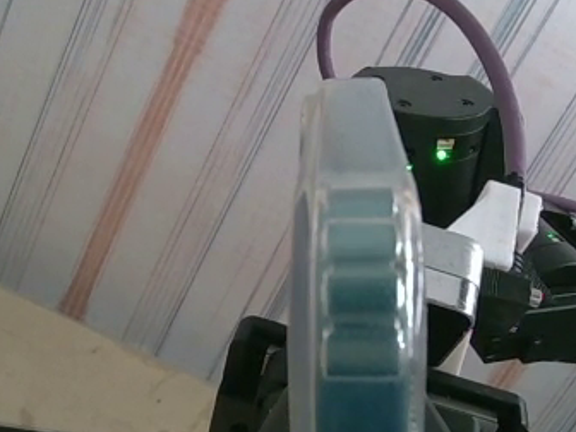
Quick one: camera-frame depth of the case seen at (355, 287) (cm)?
Approx. 6.4 cm.
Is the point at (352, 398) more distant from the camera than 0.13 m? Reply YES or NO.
NO.
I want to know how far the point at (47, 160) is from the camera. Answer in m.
Approx. 0.802 m.
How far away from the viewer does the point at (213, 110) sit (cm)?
Approx. 76.1 cm.
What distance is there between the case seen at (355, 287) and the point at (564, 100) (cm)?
Approx. 73.0 cm.
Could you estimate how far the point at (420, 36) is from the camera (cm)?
Approx. 70.9 cm.
